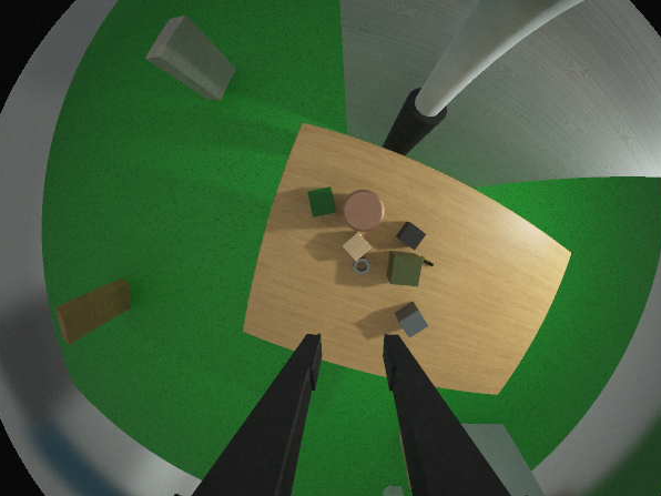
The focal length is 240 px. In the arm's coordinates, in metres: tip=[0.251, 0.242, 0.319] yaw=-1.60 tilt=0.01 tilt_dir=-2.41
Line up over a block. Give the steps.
Block: pixel (356, 245)
Going straight down, the gripper lands at: (351, 253)
Gap right in the picture ≈ 0.010 m
Gap up in the picture ≈ 0.014 m
Picture right, in the arm's axes = (cos(yaw), sin(yaw)) = (cos(-1.60), sin(-1.60)) = (-0.029, -1.000)
Picture up, in the arm's axes = (-sin(yaw), cos(yaw)) = (1.000, -0.029)
Move = gap right · picture right + gap up · picture up = 0.010 · (-0.029, -1.000) + 0.014 · (1.000, -0.029) = (0.014, -0.010) m
Goal = tip + move = (0.251, 0.242) + (0.014, -0.010) = (0.265, 0.232) m
Length of the move = √(0.014² + (-0.010)²) = 0.017 m
Lined up already (within 0.02 m)? 0.017 < 0.02, so yes
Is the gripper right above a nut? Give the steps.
Nut: pixel (364, 270)
Going straight down, the gripper lands at: (351, 253)
Gap right in the picture ≈ 0.026 m
Gap up in the picture ≈ -0.039 m
Picture right, in the arm's axes = (cos(yaw), sin(yaw)) = (cos(-1.60), sin(-1.60)) = (-0.029, -1.000)
Picture up, in the arm's axes = (-sin(yaw), cos(yaw)) = (1.000, -0.029)
Move = gap right · picture right + gap up · picture up = 0.026 · (-0.029, -1.000) + (-0.039) · (1.000, -0.029) = (-0.040, -0.025) m
Goal = tip + move = (0.251, 0.242) + (-0.040, -0.025) = (0.211, 0.217) m
Length of the move = √((-0.040)² + (-0.025)²) = 0.047 m
Lined up (within 0.02 m)? 0.047 ≥ 0.02, so no
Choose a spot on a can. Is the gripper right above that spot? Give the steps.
Can: pixel (363, 210)
Going straight down, the gripper lands at: (351, 253)
Gap right in the picture ≈ 0.018 m
Gap up in the picture ≈ 0.082 m
Picture right, in the arm's axes = (cos(yaw), sin(yaw)) = (cos(-1.60), sin(-1.60)) = (-0.029, -1.000)
Picture up, in the arm's axes = (-sin(yaw), cos(yaw)) = (1.000, -0.029)
Move = gap right · picture right + gap up · picture up = 0.018 · (-0.029, -1.000) + 0.082 · (1.000, -0.029) = (0.081, -0.020) m
Goal = tip + move = (0.251, 0.242) + (0.081, -0.020) = (0.332, 0.222) m
Length of the move = √(0.081² + (-0.020)²) = 0.083 m
Lined up (within 0.02 m)? 0.083 ≥ 0.02, so no
